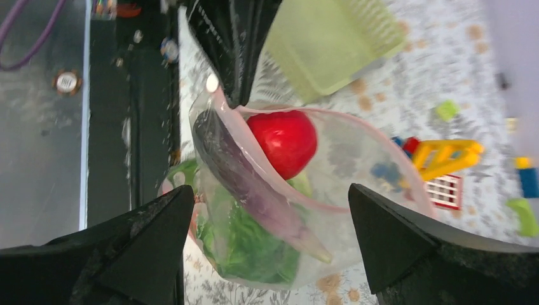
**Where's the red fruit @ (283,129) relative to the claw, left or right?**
right

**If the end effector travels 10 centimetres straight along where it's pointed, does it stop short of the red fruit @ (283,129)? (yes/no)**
no

